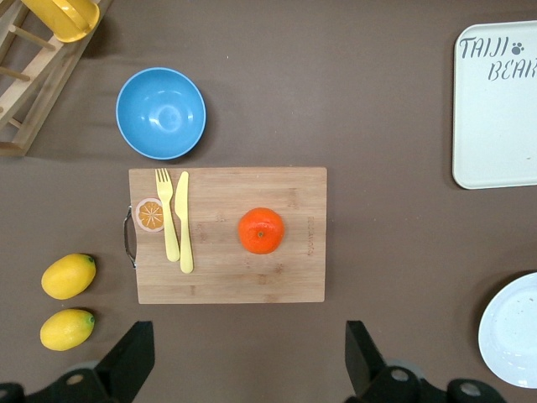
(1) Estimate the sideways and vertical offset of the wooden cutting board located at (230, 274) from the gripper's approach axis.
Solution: left: 62 millimeters / down: 95 millimeters
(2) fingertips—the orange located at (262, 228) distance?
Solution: 333 millimeters
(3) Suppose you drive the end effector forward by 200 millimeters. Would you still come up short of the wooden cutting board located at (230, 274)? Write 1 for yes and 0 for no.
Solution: 1
